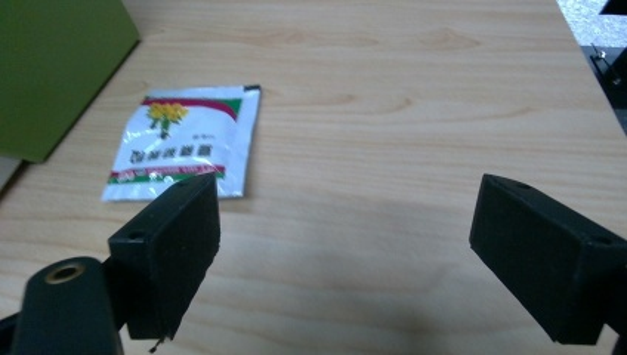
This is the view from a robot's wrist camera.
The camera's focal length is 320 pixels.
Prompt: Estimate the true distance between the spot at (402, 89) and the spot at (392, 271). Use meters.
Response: Approx. 0.11 m.

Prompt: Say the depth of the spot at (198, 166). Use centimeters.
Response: Approx. 15 cm.

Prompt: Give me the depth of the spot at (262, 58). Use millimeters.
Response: Approx. 218 mm.

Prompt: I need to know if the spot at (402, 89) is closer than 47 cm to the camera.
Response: Yep.

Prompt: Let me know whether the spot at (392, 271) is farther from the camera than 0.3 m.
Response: Nope.

